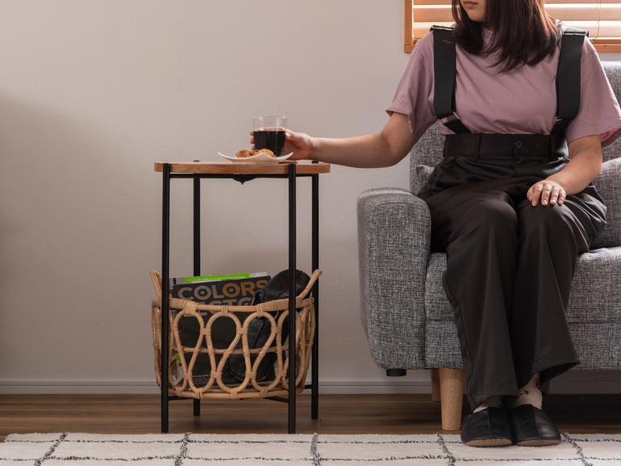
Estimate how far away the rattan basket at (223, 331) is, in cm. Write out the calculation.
Edges: (152, 334), (314, 334)
Physical span ≈ 34.1 cm
Span in the image = 314 - 152 = 162 px
Focal length ≈ 1830 px
Distance = focal length · physical span / span in the image = 1830 · 34.1 / 162 = 385.2 cm
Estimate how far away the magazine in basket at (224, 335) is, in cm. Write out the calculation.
Edges: (227, 274), (227, 384)
Physical span ≈ 23.5 cm
Span in the image = 384 - 274 = 110 px
Distance = focal length · physical span / span in the image = 1830 · 23.5 / 110 = 391.0 cm
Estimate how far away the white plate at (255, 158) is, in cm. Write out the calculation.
Edges: (217, 154), (291, 155)
Physical span ≈ 15.4 cm
Span in the image = √((291 - 217)² + (155 - 154)²) = 74 px
Distance = focal length · physical span / span in the image = 1830 · 15.4 / 74 = 380.8 cm
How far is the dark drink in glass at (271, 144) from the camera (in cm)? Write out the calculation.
Edges: (253, 142), (284, 142)
Physical span ≈ 6.7 cm
Span in the image = 284 - 253 = 31 px
Distance = focal length · physical span / span in the image = 1830 · 6.7 / 31 = 395.5 cm
